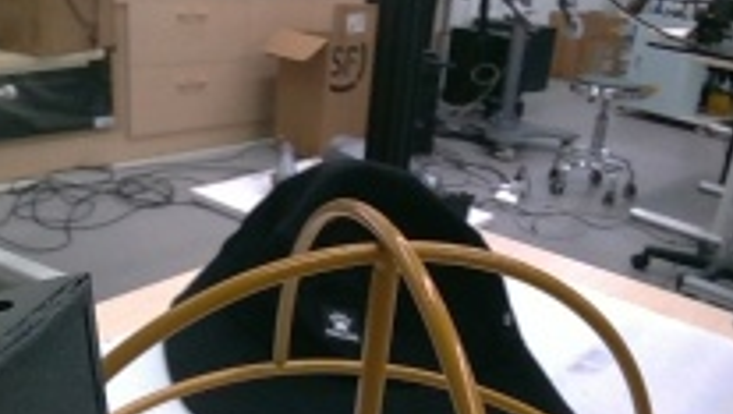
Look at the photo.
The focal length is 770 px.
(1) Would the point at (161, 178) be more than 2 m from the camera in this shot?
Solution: yes
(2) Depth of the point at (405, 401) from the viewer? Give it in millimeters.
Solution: 540 mm
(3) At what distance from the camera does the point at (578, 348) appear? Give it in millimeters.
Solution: 659 mm
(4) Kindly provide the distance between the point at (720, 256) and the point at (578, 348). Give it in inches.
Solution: 85.6 in
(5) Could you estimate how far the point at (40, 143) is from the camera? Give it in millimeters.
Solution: 2854 mm
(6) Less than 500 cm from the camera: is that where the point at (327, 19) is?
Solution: yes
